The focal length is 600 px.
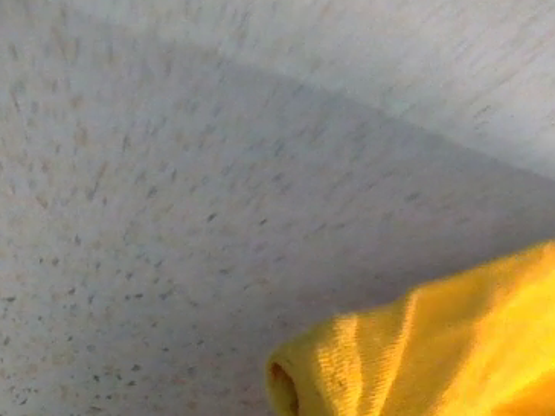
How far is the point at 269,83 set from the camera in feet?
0.96

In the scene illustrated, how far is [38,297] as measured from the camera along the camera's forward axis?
0.832 ft

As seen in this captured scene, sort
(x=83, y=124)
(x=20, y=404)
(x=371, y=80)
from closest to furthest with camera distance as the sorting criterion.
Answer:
1. (x=20, y=404)
2. (x=83, y=124)
3. (x=371, y=80)

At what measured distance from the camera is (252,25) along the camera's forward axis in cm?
29.6

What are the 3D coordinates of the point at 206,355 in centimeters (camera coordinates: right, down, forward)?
(-3.2, 6.7, 26.4)

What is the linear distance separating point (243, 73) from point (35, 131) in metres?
0.10

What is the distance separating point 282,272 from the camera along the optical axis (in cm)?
27.9

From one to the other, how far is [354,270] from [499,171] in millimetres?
99

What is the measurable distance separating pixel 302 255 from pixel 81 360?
4.27 inches

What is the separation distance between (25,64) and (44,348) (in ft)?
0.40

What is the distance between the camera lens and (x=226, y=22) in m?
0.29

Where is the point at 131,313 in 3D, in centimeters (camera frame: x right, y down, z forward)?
(-6.3, 4.6, 26.1)

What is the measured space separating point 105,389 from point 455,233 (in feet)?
0.60

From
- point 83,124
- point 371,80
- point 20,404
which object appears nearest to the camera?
point 20,404

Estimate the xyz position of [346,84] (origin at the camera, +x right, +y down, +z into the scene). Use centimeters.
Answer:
(3.5, -6.1, 30.2)

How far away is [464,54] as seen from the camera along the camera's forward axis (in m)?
0.32

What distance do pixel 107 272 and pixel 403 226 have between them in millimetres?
143

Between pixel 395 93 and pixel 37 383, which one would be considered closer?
pixel 37 383

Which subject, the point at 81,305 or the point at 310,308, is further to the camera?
the point at 310,308

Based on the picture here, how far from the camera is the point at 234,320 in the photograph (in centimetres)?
27.0

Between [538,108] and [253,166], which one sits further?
[538,108]

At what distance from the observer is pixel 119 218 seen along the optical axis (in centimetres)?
26.7

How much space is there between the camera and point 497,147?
0.32 m
